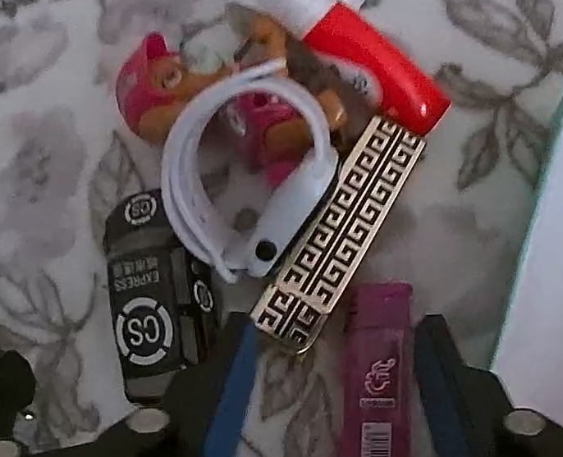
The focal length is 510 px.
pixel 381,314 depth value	147 mm.
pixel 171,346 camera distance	136 mm.
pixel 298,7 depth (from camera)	152 mm.
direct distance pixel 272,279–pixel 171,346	43 mm.
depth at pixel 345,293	160 mm.
